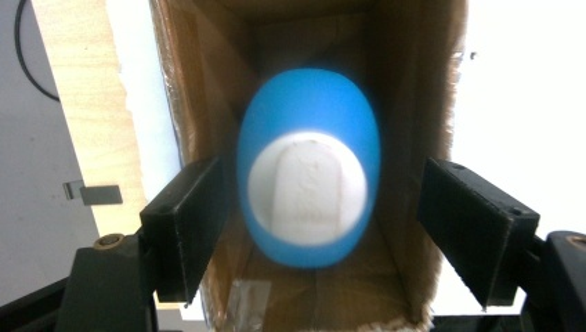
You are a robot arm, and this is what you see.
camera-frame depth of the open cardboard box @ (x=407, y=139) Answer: 13.5 centimetres.
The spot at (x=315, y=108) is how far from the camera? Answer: 10.4 centimetres.
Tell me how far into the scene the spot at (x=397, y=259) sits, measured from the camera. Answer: 15.0 centimetres.
